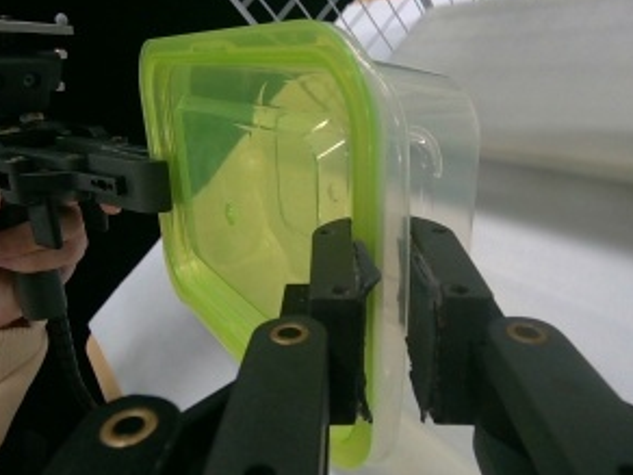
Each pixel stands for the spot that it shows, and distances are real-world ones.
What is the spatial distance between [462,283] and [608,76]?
26.5 centimetres

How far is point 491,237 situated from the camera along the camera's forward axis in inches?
10.79

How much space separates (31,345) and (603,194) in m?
0.376

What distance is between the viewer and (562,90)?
28.6 cm

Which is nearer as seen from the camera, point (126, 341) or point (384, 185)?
point (384, 185)

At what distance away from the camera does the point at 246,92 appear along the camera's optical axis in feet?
0.649

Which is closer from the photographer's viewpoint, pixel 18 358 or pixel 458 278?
pixel 458 278

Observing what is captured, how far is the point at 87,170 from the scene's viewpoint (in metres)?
0.235

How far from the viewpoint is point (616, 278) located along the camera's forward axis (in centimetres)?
21.7

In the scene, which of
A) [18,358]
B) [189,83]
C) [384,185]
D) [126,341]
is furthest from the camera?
[126,341]

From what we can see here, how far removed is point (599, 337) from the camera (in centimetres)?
20.8

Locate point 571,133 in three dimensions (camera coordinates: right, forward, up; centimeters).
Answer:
(14.8, 26.5, 6.0)

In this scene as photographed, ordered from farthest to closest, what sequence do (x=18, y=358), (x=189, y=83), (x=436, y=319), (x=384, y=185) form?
(x=18, y=358) > (x=189, y=83) > (x=384, y=185) > (x=436, y=319)

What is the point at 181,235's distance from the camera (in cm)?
25.2

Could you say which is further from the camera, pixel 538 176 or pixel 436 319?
pixel 538 176

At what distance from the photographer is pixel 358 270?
0.088 m

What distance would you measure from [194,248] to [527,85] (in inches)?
9.37

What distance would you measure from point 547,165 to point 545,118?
0.108 ft

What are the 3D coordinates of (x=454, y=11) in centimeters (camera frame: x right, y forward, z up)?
(12.3, 41.1, 20.2)

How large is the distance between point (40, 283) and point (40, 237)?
0.059m

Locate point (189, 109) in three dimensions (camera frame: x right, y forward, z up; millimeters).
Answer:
(-60, 227, 61)

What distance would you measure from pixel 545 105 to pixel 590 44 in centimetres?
5.2

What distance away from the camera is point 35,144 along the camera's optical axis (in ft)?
0.848
